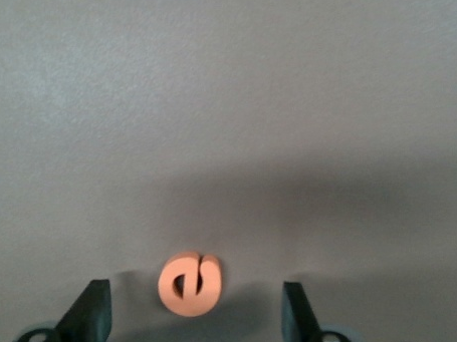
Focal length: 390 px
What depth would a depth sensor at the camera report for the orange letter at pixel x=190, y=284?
161 millimetres
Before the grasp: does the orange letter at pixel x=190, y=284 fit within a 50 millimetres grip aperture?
yes
